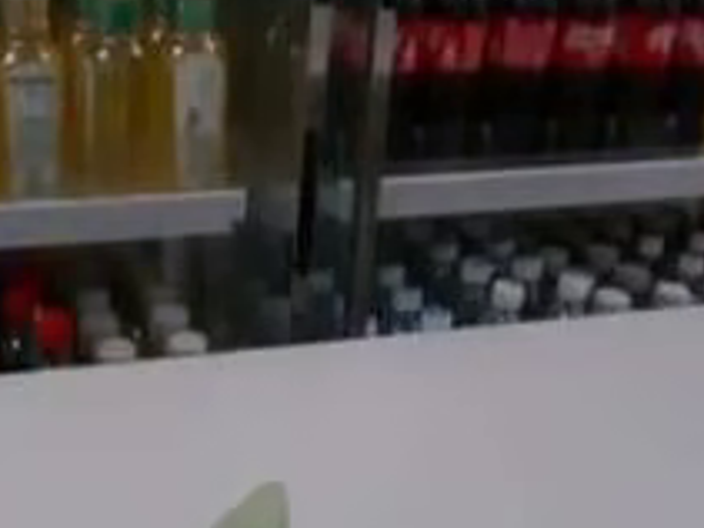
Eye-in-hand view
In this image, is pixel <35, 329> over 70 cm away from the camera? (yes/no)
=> Yes
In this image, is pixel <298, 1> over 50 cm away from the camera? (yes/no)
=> Yes
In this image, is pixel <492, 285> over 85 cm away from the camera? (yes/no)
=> Yes
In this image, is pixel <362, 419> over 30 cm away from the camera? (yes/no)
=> Yes
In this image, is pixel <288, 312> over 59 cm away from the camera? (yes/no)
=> Yes
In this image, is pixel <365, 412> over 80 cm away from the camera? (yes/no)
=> No
